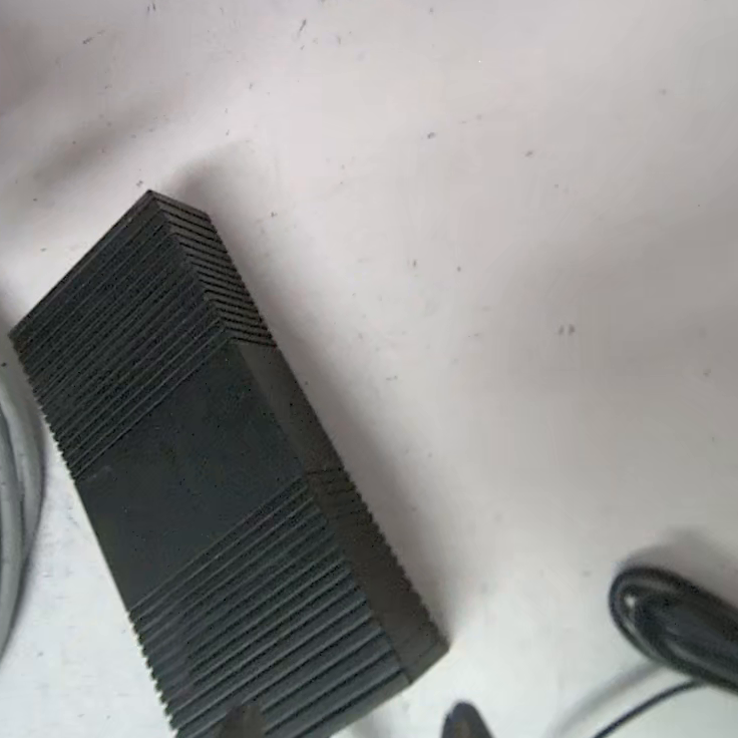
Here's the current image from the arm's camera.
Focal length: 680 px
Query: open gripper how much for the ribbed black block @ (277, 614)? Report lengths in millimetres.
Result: 69
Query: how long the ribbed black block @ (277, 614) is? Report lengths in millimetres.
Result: 137
